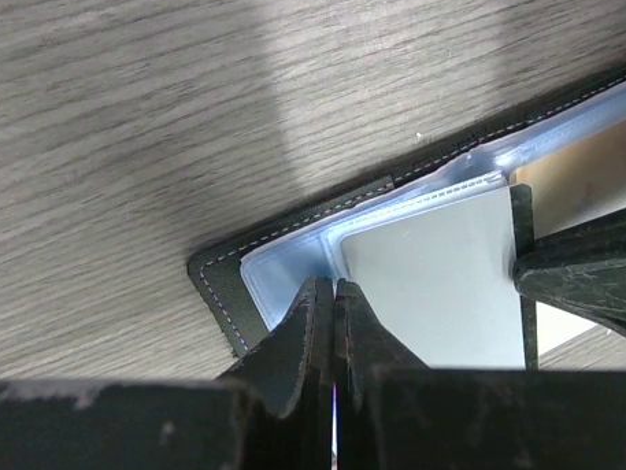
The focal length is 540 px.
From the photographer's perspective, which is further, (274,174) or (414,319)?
(414,319)

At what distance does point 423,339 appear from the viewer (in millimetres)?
167

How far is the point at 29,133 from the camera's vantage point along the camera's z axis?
112 millimetres

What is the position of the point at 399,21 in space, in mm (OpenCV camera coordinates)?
(20, -50, 123)

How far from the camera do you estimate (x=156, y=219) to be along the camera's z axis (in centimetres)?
13.1

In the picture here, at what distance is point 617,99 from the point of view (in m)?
0.149

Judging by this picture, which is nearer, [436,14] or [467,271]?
[436,14]

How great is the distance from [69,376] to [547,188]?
0.470 ft

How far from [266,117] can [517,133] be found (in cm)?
7.0

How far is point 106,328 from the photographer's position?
5.64 inches

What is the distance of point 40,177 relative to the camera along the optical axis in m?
0.118

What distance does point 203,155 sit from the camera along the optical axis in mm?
126

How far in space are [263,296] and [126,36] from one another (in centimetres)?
7.3

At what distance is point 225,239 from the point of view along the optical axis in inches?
5.52

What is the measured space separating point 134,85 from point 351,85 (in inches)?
1.92

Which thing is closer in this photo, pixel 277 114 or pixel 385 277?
pixel 277 114

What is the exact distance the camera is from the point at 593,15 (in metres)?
0.138

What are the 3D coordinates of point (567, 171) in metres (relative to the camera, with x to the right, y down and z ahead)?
(0.075, -0.019, 0.153)

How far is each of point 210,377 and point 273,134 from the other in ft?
0.257

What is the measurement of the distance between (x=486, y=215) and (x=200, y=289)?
0.081 meters

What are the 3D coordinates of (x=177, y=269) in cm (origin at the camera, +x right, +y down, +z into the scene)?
(-3.5, 0.9, 14.0)
